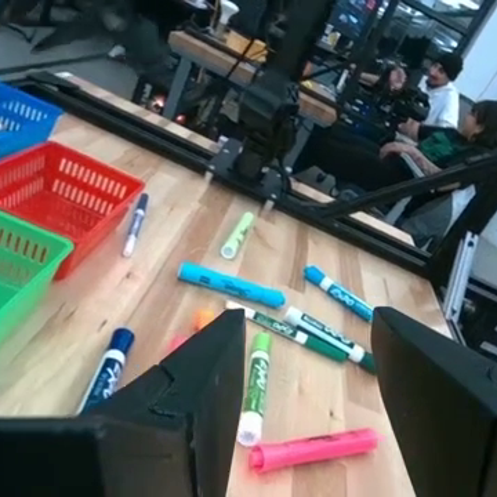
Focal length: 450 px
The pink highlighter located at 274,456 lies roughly 24.6 cm from the fingertips.
